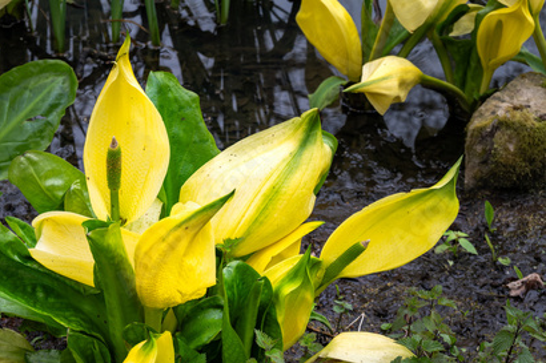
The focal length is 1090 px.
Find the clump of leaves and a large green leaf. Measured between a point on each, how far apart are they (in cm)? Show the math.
Clump of leaves: at (456, 243), depth ≈ 141.2 cm
Large green leaf: at (29, 278), depth ≈ 109.2 cm
Difference across the image ≈ 49.9 cm
Depth difference = 141.2 - 109.2 = 32.0 cm
Distance = √(difference across the image² + depth difference²) = √(49.9² + 32.0²) = 59.3 cm
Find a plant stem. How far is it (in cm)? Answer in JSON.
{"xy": [446, 89], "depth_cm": 167.4}
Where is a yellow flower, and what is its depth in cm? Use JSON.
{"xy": [132, 140], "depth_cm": 104.7}
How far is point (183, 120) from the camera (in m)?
1.159
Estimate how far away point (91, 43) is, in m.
1.932
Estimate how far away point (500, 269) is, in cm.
136.3
